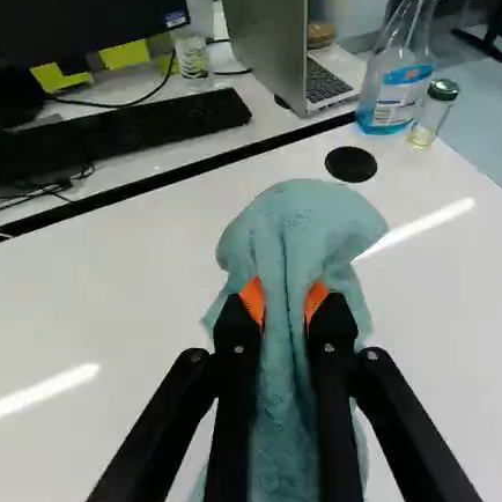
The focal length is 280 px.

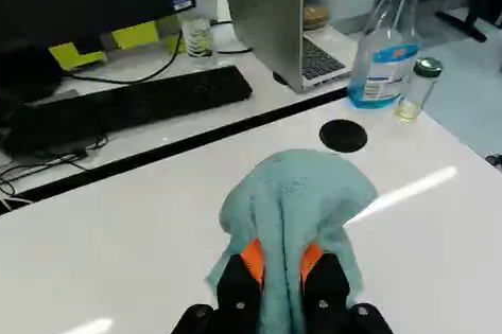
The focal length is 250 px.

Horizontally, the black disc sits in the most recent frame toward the right.
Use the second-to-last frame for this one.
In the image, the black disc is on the right.
